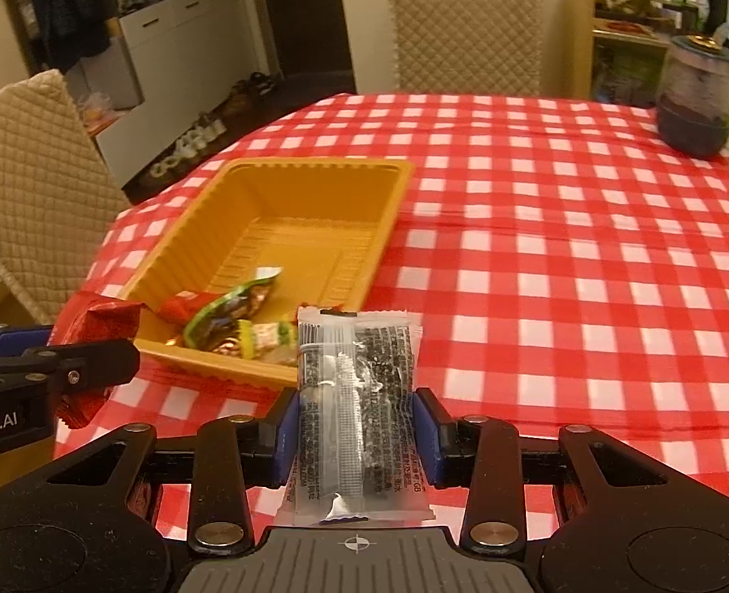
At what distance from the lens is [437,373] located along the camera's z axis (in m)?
0.350

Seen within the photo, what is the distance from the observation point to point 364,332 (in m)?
0.153

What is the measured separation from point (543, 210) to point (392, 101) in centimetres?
38.0

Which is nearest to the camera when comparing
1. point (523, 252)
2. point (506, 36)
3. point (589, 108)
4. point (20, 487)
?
point (20, 487)

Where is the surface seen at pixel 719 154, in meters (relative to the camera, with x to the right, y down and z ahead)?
(0.537, -0.208, 0.532)

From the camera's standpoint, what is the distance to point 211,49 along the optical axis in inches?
99.95

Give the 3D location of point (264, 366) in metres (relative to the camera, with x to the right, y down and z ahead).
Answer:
(-0.064, 0.045, 0.296)

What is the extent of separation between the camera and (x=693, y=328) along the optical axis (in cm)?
33.9

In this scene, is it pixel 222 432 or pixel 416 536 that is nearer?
pixel 416 536

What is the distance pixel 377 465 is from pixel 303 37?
11.464ft

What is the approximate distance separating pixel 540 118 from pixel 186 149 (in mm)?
2158

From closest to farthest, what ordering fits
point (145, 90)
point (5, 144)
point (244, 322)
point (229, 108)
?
point (244, 322) < point (5, 144) < point (145, 90) < point (229, 108)

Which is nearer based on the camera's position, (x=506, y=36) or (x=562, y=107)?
(x=562, y=107)

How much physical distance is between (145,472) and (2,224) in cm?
96.8

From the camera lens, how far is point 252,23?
285.6cm

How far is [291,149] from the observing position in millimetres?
654

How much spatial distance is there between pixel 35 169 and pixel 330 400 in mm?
1019

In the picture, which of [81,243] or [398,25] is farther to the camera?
[398,25]

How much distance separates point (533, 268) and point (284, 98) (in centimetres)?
290.4

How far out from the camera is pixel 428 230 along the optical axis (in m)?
0.474

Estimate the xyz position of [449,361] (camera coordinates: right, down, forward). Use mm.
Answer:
(66, 50, 357)

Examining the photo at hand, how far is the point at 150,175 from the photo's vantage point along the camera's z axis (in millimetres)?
2224

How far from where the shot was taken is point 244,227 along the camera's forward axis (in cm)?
51.4
